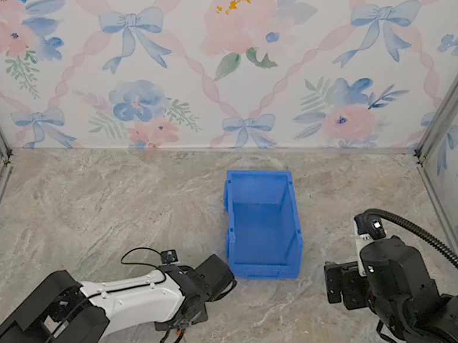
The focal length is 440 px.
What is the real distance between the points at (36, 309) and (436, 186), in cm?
112.1
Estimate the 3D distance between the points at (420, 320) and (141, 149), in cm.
88.0
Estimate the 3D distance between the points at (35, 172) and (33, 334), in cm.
76.1
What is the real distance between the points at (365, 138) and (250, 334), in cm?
66.7
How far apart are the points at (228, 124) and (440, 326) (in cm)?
79.5
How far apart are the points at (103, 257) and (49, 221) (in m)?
0.18
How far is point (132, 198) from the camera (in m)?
1.13
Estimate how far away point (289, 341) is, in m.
0.90
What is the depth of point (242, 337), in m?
0.90
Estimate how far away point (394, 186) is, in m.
1.15
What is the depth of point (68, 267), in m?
1.00
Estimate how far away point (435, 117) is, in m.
1.16
